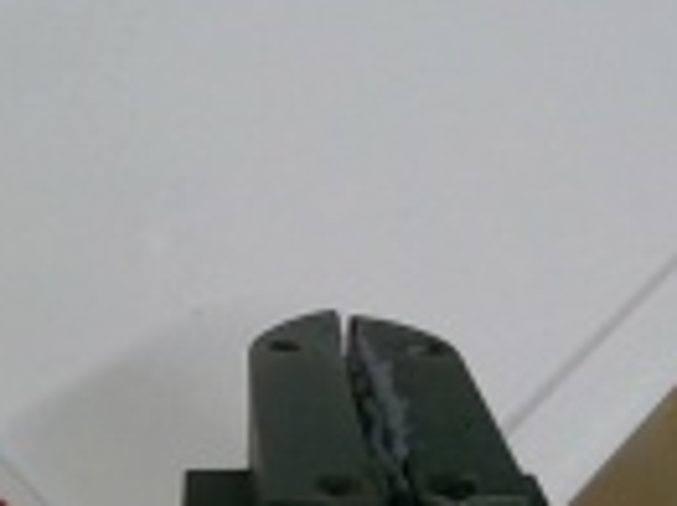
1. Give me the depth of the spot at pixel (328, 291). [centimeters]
Depth: 11.1 centimeters.
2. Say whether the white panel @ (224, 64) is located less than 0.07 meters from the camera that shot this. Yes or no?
No.
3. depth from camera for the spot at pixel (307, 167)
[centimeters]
It's roughly 13.5 centimeters from the lens.
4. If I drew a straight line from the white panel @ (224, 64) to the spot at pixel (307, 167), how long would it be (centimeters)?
About 1.8 centimeters, straight-line.
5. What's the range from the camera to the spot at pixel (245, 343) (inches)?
It's 4.0 inches away.
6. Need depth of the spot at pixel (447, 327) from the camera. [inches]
Somewhere near 4.5 inches.
